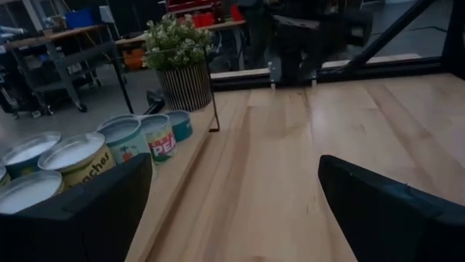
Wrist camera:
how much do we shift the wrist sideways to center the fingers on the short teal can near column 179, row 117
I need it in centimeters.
Something like 8.2 centimeters left.
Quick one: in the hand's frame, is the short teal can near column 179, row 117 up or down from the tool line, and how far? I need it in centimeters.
It's 9.0 centimeters down.
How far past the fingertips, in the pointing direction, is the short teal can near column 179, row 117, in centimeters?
Still 34.4 centimeters.
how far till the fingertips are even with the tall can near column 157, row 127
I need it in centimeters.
Roughly 26.7 centimeters.
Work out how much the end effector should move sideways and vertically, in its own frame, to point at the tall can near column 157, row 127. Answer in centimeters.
It's 10.5 centimeters left and 8.1 centimeters down.
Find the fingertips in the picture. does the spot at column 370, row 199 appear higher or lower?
In the picture, the spot at column 370, row 199 appears lower than the fingertips.
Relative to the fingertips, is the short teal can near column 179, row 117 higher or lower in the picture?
The short teal can near column 179, row 117 is higher in the picture.
